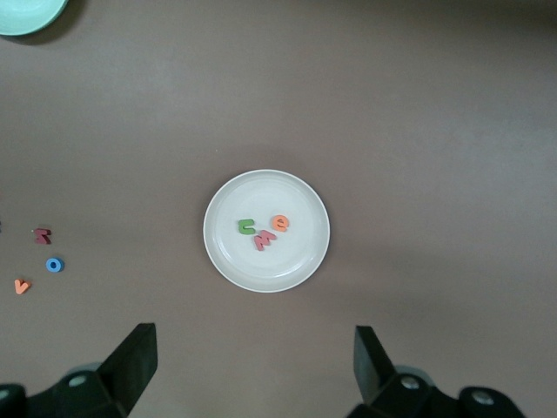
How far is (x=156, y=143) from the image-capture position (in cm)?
53.5

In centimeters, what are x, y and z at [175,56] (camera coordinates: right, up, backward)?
(-16.1, 23.6, -51.3)

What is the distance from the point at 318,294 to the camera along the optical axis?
570 mm

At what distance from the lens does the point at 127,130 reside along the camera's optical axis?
1.748ft

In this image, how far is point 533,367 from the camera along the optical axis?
58.2cm

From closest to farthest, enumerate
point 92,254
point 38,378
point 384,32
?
1. point 384,32
2. point 92,254
3. point 38,378

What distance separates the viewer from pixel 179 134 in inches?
20.95

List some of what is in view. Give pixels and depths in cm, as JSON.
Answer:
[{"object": "plate", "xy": [296, 260], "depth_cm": 55.6}]

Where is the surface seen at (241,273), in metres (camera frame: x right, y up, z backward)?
(-0.065, -0.105, -0.557)

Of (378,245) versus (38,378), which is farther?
(38,378)

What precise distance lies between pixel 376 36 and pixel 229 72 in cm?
22.9

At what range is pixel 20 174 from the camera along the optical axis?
54.7cm

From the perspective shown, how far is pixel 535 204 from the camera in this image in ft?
1.77

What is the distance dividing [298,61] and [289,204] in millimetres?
219

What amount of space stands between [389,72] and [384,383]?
500mm

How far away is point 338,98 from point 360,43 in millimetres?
87

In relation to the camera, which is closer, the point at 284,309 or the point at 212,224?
the point at 212,224

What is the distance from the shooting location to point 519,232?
546 millimetres
